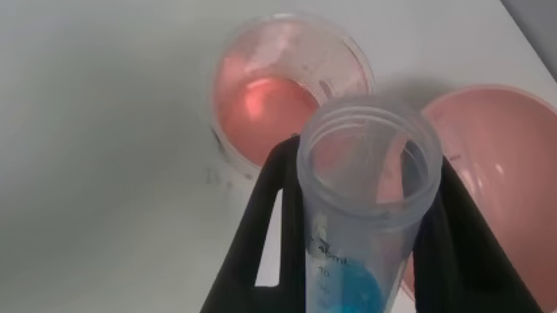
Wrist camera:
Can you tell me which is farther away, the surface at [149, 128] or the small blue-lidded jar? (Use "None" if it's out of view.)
None
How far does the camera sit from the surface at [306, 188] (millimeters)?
101 mm.
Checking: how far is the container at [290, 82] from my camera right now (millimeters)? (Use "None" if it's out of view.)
304 mm.
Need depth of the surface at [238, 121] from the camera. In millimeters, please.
301 mm.
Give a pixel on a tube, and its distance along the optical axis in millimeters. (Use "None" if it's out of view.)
[354, 259], 102 mm
